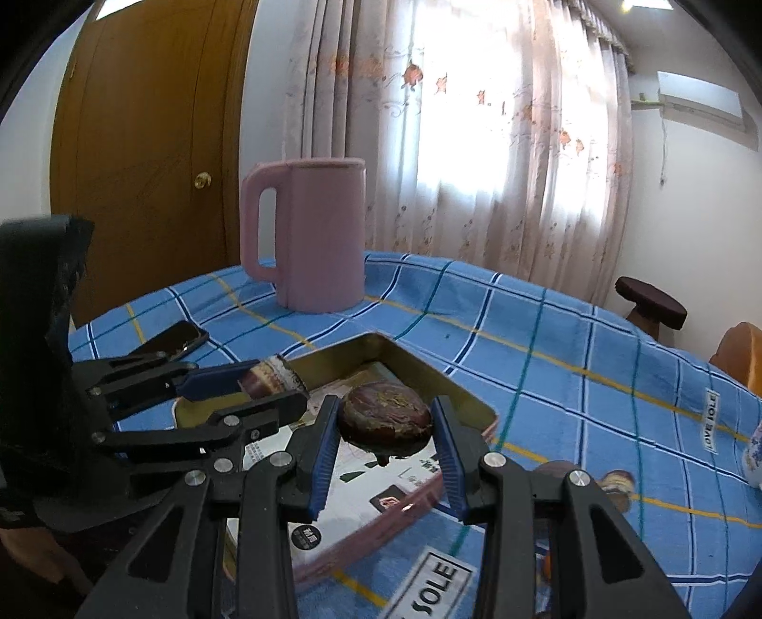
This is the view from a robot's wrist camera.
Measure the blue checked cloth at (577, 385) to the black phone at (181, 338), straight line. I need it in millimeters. 488 millimeters
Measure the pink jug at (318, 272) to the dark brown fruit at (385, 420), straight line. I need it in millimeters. 320 millimeters
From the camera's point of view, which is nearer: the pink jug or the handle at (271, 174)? the handle
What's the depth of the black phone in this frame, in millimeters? 308 millimeters
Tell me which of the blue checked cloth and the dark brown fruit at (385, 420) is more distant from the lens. the blue checked cloth
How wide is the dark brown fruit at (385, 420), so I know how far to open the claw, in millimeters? 35 millimeters
